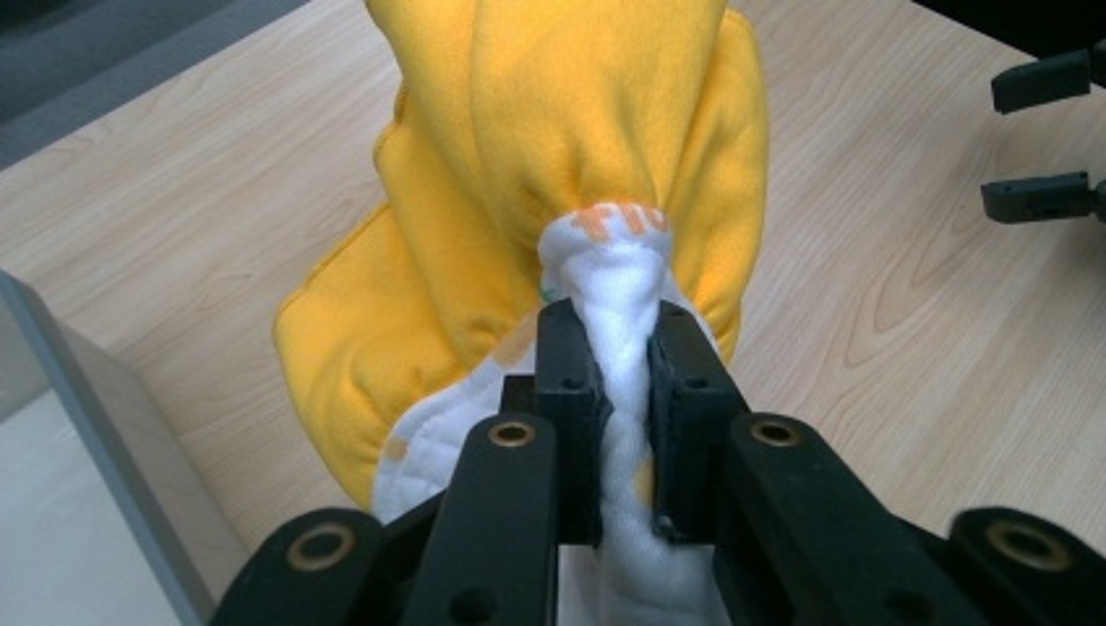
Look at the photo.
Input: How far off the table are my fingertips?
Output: About 17.0 cm.
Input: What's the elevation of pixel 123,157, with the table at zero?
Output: About 0.0 cm.
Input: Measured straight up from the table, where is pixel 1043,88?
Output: About 5.3 cm.
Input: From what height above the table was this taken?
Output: About 27.4 cm.
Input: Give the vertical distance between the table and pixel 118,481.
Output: About 9.0 cm.
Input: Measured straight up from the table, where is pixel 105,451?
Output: About 9.0 cm.
